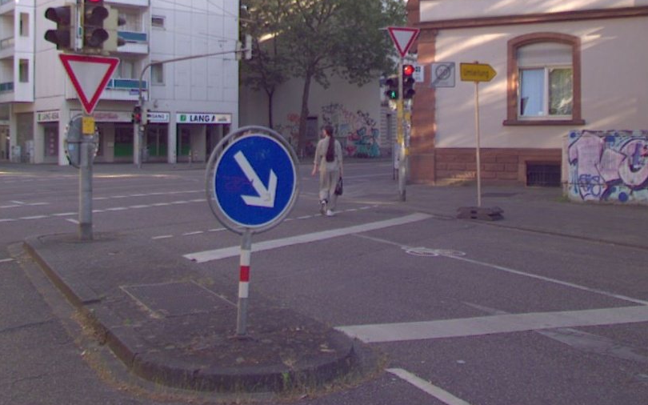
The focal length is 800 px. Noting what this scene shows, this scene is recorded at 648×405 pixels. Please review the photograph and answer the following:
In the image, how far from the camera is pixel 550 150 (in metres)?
22.6

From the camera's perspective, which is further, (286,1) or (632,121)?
(286,1)

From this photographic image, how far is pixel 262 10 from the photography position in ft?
187

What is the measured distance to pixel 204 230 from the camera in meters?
12.8

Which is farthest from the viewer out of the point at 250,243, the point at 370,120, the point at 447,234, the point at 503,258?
the point at 370,120

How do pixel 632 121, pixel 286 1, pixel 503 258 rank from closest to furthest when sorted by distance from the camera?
pixel 503 258
pixel 632 121
pixel 286 1

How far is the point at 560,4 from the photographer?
22183 mm

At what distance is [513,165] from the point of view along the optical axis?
910 inches

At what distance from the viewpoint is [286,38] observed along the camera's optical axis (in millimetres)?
54738

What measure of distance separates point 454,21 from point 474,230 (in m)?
11.1

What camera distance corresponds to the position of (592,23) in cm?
2181

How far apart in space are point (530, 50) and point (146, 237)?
587 inches

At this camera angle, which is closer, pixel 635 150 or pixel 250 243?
pixel 250 243

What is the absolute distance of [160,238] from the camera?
1144cm

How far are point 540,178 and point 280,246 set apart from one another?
14.0m

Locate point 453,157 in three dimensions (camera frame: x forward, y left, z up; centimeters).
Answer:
(2389, -388, 133)

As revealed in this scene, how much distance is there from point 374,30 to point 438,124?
104 feet

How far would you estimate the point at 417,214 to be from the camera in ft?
54.8

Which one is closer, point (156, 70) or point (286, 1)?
point (156, 70)

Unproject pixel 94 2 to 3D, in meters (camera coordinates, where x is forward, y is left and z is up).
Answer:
(44.61, 13.10, 11.11)

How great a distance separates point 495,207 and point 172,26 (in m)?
35.8

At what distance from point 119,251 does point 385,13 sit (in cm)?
5503

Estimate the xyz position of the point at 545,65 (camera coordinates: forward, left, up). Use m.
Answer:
(22.77, -6.37, 3.85)
